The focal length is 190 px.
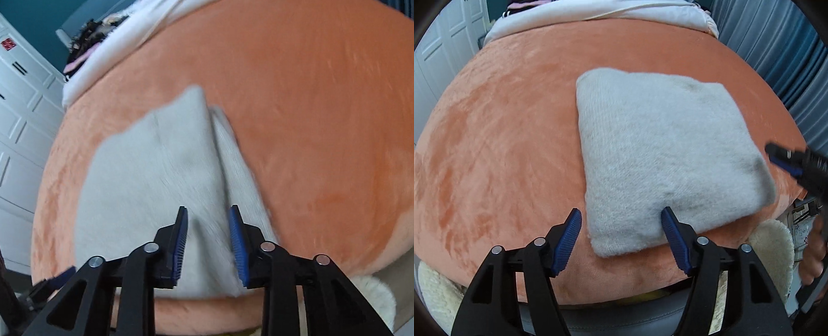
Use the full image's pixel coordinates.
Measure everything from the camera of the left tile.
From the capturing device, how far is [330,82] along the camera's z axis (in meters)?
0.217

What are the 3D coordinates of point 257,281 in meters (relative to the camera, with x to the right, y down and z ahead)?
(0.021, 0.048, 0.066)

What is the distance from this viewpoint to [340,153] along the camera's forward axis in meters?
0.173

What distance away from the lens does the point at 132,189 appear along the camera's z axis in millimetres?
209

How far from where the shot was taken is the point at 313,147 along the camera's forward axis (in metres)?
0.192

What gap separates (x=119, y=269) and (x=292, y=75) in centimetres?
32.3

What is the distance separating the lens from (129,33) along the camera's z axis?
2.312 ft

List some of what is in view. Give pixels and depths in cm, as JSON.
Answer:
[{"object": "folded pale grey knitted garment", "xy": [152, 181], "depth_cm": 19.8}]

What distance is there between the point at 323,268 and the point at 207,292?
0.096 metres

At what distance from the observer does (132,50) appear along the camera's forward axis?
76.7 centimetres

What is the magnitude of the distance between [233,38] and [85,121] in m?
0.567

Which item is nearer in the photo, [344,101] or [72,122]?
[344,101]

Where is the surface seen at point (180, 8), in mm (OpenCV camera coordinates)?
(-136, -822, 689)

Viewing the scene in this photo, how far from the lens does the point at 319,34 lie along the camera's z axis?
278 mm

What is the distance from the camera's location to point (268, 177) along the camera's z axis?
0.659 feet

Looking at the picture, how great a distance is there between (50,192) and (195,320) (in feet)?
2.004

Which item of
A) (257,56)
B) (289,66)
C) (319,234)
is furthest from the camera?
(257,56)

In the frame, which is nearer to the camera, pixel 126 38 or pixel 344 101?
pixel 344 101
